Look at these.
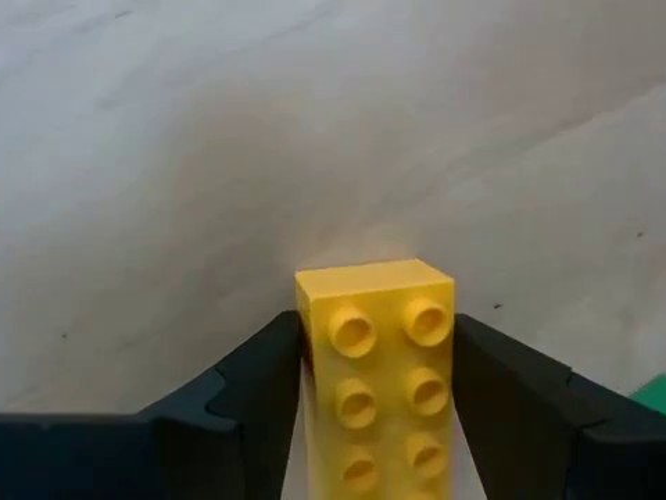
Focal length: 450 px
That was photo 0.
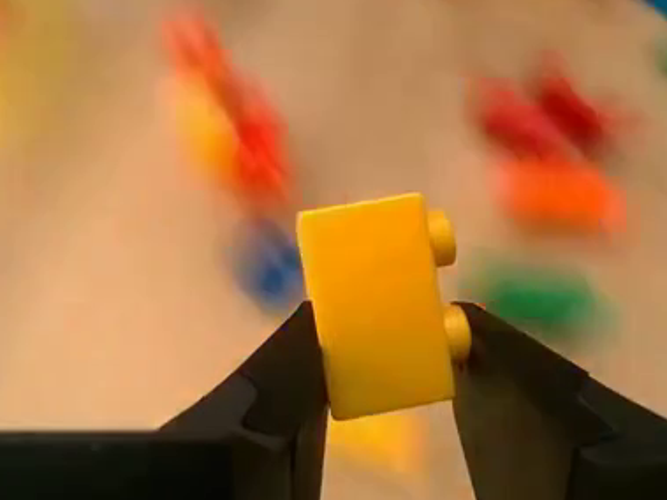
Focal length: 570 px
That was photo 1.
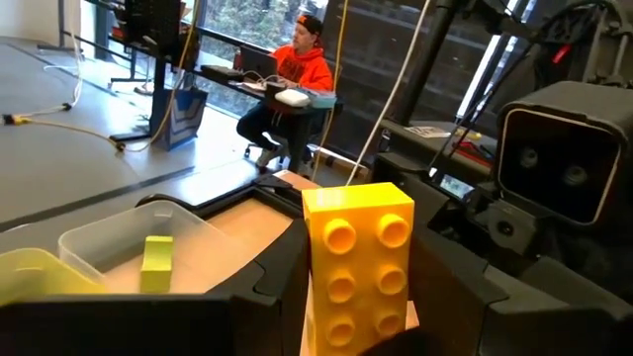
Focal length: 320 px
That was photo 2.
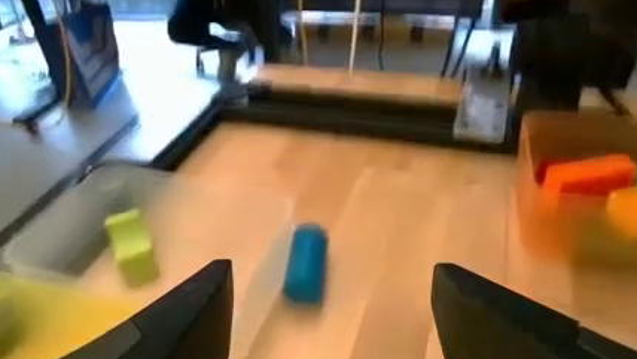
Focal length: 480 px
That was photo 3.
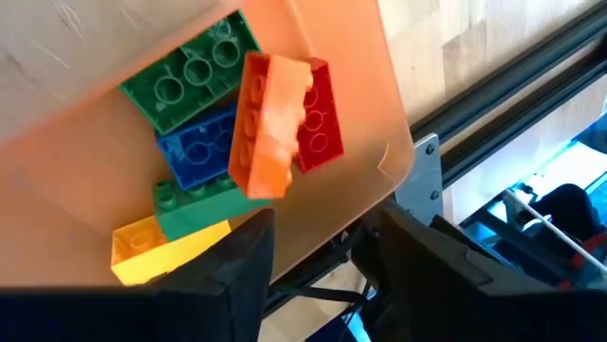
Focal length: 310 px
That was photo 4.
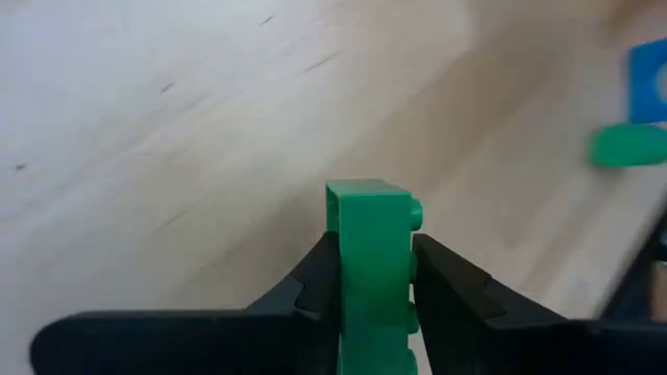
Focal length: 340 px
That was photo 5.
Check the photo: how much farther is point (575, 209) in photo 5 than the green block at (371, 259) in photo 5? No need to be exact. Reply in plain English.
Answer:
From the camera, point (575, 209) in photo 5 is more distant than the green block at (371, 259) in photo 5 by 0.16 m.
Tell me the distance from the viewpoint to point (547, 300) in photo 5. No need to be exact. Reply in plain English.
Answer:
Measured from the camera, point (547, 300) in photo 5 is 0.23 m away.
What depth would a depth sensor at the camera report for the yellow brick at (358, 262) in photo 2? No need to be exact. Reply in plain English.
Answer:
The yellow brick at (358, 262) in photo 2 appears at a camera distance of 0.10 m.
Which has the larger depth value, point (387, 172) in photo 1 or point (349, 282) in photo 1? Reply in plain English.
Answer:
Of point (387, 172) in photo 1 and point (349, 282) in photo 1, the more remote from the camera is point (387, 172) in photo 1.
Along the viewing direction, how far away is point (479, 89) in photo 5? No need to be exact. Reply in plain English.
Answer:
Measured from the camera, point (479, 89) in photo 5 is 0.19 m away.
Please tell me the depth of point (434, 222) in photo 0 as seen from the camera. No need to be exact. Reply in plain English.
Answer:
Measured from the camera, point (434, 222) in photo 0 is 0.11 m away.
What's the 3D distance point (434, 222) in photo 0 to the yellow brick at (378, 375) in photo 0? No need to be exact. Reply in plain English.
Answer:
The real-world distance between point (434, 222) in photo 0 and the yellow brick at (378, 375) in photo 0 is approximately 0.04 m.
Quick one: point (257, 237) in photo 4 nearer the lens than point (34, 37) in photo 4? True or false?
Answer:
true
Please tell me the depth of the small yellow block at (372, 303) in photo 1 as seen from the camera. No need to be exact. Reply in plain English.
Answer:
The small yellow block at (372, 303) in photo 1 is at a depth of 0.09 m.
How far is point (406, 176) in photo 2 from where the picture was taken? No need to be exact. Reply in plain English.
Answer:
By my estimate, point (406, 176) in photo 2 is 0.18 m from the camera.
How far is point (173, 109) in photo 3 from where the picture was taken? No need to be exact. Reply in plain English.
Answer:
The range from the camera to point (173, 109) in photo 3 is 2.60 m.
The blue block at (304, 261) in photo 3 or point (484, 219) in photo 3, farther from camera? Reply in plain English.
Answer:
Depth comparison of the blue block at (304, 261) in photo 3 and point (484, 219) in photo 3: the farther is point (484, 219) in photo 3.
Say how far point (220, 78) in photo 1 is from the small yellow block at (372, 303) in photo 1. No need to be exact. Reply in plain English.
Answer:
The 3D distance between point (220, 78) in photo 1 and the small yellow block at (372, 303) in photo 1 comes to 0.31 m.
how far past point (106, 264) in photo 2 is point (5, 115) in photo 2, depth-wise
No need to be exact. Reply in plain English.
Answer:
The distance from the camera to point (5, 115) in photo 2 exceeds that to point (106, 264) in photo 2 by 1.96 m.
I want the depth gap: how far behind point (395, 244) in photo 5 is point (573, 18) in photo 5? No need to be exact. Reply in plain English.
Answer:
Measured from the camera, point (573, 18) in photo 5 sits behind point (395, 244) in photo 5 by 0.15 m.
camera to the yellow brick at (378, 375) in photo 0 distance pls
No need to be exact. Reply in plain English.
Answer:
Along the camera's viewing axis, the yellow brick at (378, 375) in photo 0 is 0.09 m out.
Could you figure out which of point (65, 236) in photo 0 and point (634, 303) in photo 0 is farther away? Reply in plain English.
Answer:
Of point (65, 236) in photo 0 and point (634, 303) in photo 0, the more remote from the camera is point (634, 303) in photo 0.
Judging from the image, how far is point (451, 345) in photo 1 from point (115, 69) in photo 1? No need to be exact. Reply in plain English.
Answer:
Measured point to point, point (451, 345) in photo 1 and point (115, 69) in photo 1 are 0.34 m apart.
